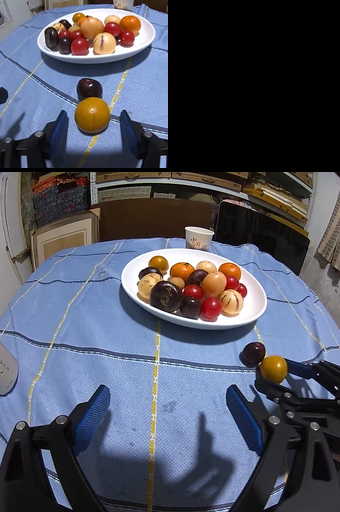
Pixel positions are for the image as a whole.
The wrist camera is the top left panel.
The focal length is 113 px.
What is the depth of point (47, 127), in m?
0.085
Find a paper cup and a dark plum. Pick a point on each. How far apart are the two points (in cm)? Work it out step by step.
Paper cup: pixel (123, 1), depth: about 25.8 cm
Dark plum: pixel (89, 88), depth: about 12.7 cm
Offset across the image: about 26.2 cm
Depth offset = 25.8 - 12.7 = 13.1 cm
Distance = sqrt(offset across the image^2 + depth offset^2) = sqrt(26.2^2 + 13.1^2) = 29.3 cm
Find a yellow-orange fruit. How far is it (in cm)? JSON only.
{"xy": [92, 115], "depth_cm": 10.1}
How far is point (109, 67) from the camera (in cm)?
18.1
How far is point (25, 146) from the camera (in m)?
0.063
